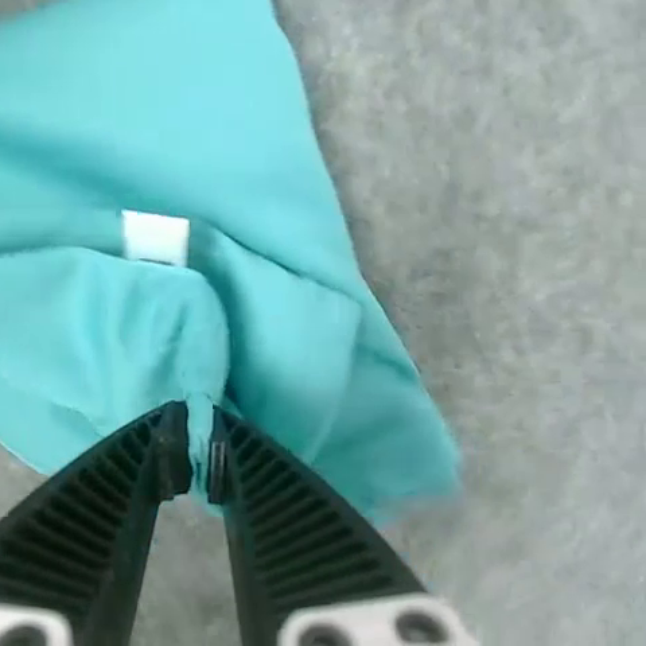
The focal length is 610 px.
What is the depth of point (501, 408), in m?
0.23
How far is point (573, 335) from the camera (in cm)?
22.6
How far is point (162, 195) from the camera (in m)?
0.15
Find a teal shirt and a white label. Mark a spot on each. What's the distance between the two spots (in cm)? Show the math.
Teal shirt: pixel (61, 244), depth ≈ 14.8 cm
White label: pixel (156, 237), depth ≈ 14.9 cm
Difference across the image ≈ 2.3 cm
Depth difference = 14.9 - 14.8 = 0.1 cm
Total distance = √(difference across the image² + depth difference²) = √(2.3² + 0.1²) = 2.3 cm
